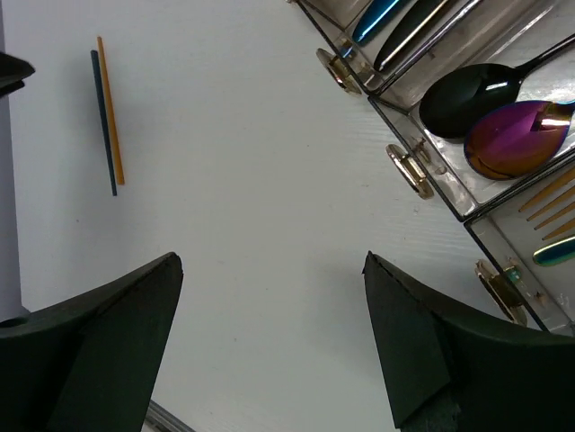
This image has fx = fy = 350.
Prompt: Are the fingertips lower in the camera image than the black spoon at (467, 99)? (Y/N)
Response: Y

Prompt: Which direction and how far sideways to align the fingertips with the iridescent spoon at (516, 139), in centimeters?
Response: right by 12.2 cm

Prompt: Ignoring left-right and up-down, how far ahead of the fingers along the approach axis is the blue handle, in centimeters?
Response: 17.2 cm

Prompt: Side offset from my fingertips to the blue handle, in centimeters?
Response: right by 6.6 cm

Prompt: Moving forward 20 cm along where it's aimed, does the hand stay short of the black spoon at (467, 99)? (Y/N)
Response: N

